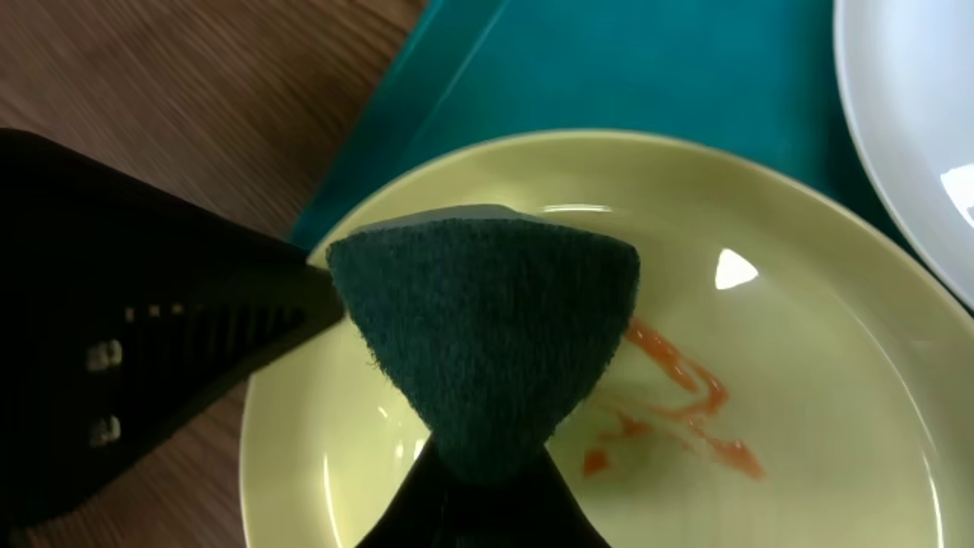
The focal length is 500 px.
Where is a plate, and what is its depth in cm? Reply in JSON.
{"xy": [807, 318], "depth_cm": 12.0}
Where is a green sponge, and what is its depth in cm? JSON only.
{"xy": [489, 294], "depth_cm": 7.0}
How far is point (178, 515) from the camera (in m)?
0.223
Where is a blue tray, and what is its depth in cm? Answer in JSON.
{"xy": [705, 70], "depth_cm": 14.0}
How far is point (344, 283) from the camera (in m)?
0.082
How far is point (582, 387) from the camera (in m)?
0.075
